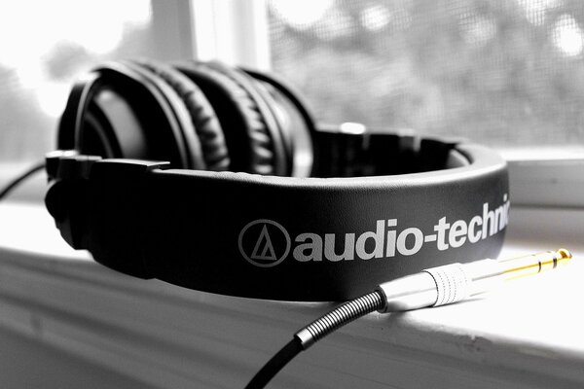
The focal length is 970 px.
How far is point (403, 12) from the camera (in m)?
0.474
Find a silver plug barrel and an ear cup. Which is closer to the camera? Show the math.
Silver plug barrel: at (463, 280), depth ≈ 29.7 cm
Ear cup: at (123, 118), depth ≈ 37.8 cm
Comparison: 29.7 < 37.8
Closer to the camera: silver plug barrel
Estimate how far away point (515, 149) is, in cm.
44.9
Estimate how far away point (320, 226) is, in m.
0.294
